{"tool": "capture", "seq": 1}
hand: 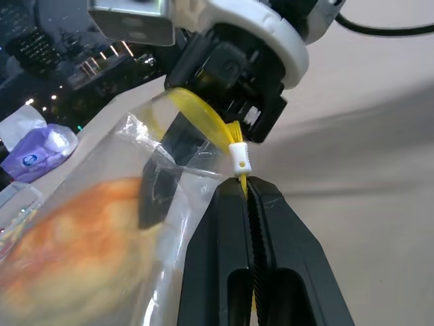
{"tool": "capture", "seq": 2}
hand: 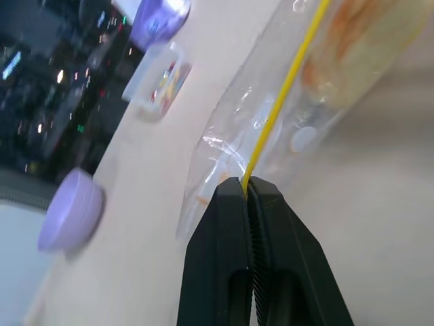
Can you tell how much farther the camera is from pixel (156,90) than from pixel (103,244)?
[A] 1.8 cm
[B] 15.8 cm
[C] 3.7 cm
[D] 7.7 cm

[D]

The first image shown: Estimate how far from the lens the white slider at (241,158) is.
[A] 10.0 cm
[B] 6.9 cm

[A]

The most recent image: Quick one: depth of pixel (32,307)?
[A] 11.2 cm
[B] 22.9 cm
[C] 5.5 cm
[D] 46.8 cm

[D]

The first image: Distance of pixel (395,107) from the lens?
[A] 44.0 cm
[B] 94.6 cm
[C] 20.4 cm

[C]

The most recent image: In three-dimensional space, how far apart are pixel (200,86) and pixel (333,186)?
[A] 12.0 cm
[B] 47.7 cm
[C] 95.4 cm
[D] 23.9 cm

[D]

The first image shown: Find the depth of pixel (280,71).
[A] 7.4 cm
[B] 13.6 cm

[B]

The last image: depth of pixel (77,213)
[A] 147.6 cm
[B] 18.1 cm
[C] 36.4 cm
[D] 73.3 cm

[C]

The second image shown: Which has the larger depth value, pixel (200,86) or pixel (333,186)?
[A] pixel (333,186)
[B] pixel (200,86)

[B]

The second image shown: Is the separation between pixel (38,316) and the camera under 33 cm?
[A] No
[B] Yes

[A]

